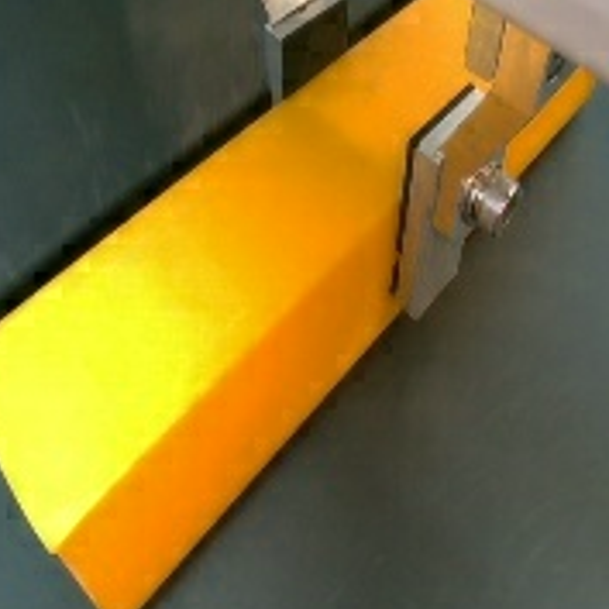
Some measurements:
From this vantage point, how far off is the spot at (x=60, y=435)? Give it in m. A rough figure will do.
Approximately 0.09 meters.
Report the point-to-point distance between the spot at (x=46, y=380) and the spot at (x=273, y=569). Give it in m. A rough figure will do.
0.06 meters or so.
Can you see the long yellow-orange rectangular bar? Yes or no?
yes
